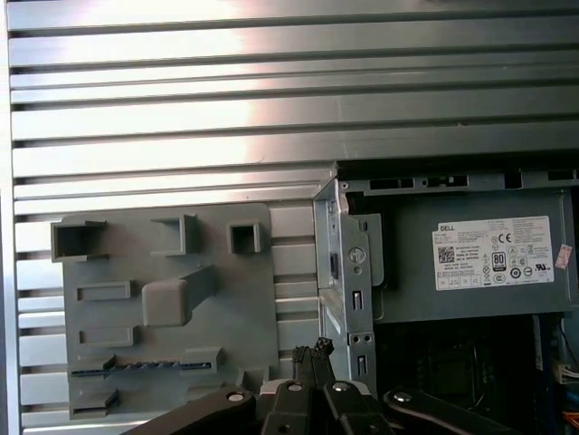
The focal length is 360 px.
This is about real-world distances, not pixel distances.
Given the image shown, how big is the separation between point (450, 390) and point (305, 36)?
40.0cm

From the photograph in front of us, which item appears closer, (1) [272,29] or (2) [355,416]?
(2) [355,416]

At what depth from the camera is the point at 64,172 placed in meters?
0.38

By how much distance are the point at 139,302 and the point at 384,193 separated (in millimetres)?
279

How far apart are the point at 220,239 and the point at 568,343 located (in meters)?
0.38

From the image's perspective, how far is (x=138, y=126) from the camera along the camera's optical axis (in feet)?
1.26

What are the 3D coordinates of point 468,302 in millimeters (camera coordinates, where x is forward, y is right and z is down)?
(226, 114, 51)

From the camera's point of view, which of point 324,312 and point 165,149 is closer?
point 324,312

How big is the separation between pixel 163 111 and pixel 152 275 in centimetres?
17.5

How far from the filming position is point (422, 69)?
1.282 ft

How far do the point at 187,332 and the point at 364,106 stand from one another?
11.95 inches

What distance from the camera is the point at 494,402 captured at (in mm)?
363

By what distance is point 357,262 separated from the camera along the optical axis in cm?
21.2

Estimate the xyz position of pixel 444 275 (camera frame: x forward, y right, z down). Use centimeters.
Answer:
(22.6, 9.9, 3.4)

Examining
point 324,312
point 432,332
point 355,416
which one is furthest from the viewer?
point 432,332

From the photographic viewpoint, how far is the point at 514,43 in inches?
15.49

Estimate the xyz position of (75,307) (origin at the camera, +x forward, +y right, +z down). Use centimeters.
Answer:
(36.8, -22.0, 8.8)

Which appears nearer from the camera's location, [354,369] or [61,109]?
[354,369]

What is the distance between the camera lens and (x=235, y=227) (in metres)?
0.34

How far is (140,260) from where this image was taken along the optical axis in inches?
14.61

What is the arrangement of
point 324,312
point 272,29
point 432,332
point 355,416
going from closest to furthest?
point 355,416
point 324,312
point 432,332
point 272,29

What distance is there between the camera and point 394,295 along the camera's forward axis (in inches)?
8.84

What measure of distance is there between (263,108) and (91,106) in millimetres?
185
